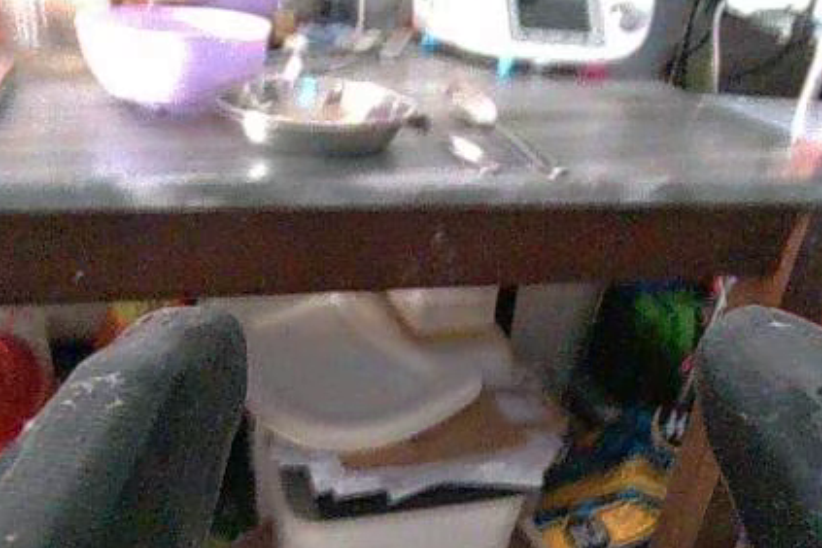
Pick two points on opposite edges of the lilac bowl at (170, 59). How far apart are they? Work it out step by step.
Real span ~ 12.4 cm
Edges: (86, 59), (263, 59)
Apparent span = 263 - 86 = 177 px
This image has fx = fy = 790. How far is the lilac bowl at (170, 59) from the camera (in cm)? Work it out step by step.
Depth = focal length * real span / apparent span = 790 * 12.4 / 177 = 55.3 cm
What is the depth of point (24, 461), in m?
0.063
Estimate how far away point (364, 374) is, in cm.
105.9
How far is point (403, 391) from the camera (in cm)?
103.5
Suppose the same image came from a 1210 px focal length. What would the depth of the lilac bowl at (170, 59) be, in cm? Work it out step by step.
Depth = focal length * real span / apparent span = 1210 * 12.4 / 177 = 84.8 cm
